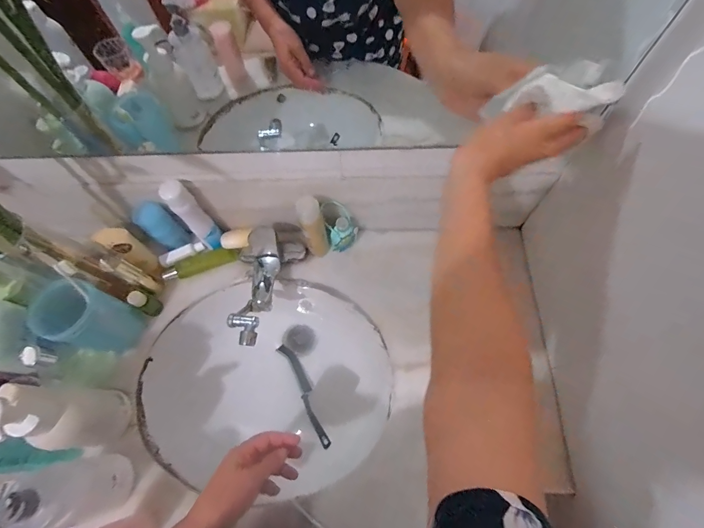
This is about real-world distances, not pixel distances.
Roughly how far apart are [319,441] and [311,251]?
34.3 centimetres

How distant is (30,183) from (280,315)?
495mm

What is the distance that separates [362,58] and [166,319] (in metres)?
0.731

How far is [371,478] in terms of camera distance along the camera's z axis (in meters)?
0.493

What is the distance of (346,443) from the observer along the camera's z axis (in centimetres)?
61.1

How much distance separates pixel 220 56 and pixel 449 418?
2.891ft

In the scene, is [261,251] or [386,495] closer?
[386,495]

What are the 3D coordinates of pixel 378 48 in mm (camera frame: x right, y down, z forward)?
(63, -519, 833)

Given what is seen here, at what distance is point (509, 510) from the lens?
0.197 m

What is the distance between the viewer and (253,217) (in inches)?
24.50

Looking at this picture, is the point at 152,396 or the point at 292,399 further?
the point at 292,399

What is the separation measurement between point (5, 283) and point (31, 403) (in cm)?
19.3

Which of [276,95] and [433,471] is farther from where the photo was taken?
[276,95]

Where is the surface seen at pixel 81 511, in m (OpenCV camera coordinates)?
(-0.335, 0.307, 0.429)

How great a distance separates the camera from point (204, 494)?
394 mm

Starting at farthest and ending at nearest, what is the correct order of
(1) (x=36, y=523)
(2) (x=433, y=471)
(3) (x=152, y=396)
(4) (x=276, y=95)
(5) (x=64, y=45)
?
1. (4) (x=276, y=95)
2. (5) (x=64, y=45)
3. (3) (x=152, y=396)
4. (1) (x=36, y=523)
5. (2) (x=433, y=471)

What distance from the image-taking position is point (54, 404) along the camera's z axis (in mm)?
456

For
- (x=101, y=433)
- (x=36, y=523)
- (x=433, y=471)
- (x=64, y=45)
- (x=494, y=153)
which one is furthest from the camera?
(x=64, y=45)

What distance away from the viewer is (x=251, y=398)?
2.298ft

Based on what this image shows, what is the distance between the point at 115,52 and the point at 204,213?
0.469 meters

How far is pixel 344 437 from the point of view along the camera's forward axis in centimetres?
61.9

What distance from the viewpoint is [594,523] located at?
0.435 m

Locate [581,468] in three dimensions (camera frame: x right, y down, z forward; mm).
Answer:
(308, 275, 466)
